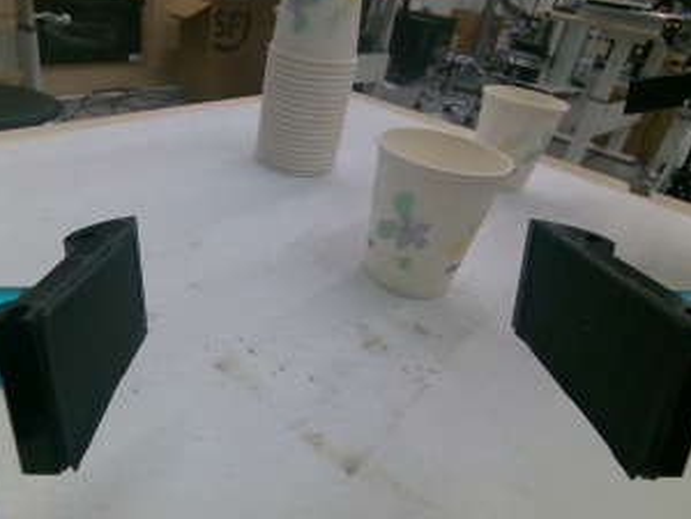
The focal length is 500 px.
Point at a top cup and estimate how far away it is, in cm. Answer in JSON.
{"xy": [316, 21], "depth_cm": 36.5}
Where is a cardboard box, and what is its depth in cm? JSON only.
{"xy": [226, 5], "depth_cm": 248.8}
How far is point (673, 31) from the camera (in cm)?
140.1
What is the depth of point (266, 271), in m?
0.291
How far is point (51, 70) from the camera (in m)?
2.526
